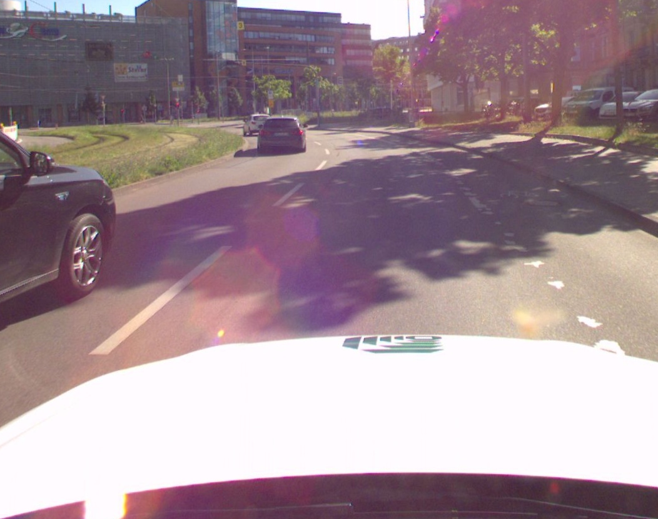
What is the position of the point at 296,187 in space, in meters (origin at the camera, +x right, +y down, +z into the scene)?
(-0.61, -1.39, 11.95)

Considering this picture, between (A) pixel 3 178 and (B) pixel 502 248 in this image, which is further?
(B) pixel 502 248

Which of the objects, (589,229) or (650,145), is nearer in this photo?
(589,229)

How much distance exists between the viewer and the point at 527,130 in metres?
24.2

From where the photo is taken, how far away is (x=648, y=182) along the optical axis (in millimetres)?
9571

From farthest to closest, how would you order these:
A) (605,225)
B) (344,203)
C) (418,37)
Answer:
(418,37), (344,203), (605,225)

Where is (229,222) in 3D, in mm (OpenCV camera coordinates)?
(-1315, -515, 8511)

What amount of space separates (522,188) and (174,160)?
30.0 ft

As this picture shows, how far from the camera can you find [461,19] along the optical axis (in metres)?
19.6

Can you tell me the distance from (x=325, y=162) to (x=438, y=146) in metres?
7.59

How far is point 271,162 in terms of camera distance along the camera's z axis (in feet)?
58.8

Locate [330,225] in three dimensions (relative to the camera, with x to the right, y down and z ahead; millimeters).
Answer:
(39, -458, 8163)

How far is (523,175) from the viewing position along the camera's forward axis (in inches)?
505

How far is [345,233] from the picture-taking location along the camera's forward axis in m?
7.47

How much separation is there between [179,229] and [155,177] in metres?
6.13

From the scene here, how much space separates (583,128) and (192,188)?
14731 millimetres

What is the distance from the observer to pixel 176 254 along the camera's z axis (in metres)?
6.81

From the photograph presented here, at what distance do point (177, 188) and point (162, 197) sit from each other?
1.41m

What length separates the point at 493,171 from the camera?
13.8 m

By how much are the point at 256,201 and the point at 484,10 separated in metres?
14.2

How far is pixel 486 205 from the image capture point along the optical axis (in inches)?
360

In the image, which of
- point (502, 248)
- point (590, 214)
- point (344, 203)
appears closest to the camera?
point (502, 248)

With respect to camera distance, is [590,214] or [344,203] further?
[344,203]
